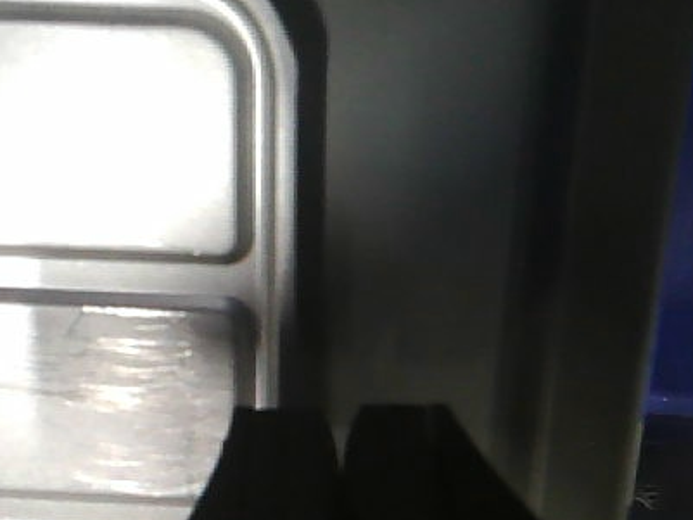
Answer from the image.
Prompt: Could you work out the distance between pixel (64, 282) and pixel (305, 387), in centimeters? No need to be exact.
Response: Approx. 4 centimeters.

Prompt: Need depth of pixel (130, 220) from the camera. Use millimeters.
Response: Approx. 122 millimeters.

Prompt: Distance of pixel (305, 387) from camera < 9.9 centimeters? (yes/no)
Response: No.

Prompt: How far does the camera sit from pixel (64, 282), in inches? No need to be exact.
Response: Approx. 5 inches.

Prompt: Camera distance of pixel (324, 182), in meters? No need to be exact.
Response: Approx. 0.13 meters.

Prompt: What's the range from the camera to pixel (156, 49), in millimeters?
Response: Approx. 116 millimeters.

